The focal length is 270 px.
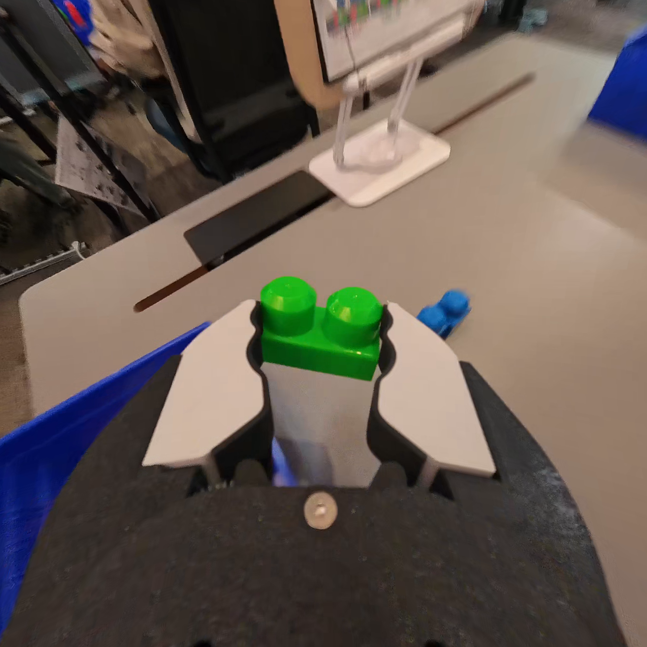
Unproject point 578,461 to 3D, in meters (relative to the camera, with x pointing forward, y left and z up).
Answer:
(0.256, -0.241, -0.131)

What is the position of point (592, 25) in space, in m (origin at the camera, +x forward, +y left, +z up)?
(2.199, -2.177, 2.417)

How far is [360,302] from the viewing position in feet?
0.409

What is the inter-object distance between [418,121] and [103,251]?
0.649 meters

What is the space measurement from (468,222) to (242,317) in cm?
42.1

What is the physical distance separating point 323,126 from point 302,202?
1.896 metres

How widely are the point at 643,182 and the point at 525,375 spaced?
0.391 meters

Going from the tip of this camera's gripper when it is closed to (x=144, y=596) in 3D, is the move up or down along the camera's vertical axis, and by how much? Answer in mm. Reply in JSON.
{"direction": "down", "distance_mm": 49}

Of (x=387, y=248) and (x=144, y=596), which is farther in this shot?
(x=387, y=248)

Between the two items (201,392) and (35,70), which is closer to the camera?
(201,392)

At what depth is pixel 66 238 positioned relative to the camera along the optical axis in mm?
1696

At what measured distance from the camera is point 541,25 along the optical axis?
7.546 ft

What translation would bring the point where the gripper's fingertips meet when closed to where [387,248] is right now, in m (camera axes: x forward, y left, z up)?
(0.262, -0.096, 0.103)

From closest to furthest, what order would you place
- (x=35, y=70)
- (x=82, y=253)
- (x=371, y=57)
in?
1. (x=371, y=57)
2. (x=35, y=70)
3. (x=82, y=253)

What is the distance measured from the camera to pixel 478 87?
586 mm

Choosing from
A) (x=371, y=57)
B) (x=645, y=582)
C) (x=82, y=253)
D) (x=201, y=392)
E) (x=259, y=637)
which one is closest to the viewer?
(x=259, y=637)

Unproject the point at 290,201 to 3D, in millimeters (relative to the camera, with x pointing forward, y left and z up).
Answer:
(482, 58, 217)

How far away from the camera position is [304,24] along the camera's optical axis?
0.277 metres

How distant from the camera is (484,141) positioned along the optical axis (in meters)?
0.498

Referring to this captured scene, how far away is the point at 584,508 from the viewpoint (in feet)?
0.786

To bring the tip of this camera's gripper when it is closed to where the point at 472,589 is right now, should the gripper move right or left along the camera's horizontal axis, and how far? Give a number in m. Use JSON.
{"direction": "right", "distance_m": 0.023}

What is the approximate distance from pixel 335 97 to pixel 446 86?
44.4cm

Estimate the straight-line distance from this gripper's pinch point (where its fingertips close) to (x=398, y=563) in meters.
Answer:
0.112

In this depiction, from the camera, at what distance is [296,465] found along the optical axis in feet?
0.920

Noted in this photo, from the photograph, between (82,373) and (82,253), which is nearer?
(82,373)

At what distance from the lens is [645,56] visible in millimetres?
399

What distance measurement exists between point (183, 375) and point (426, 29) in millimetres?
511
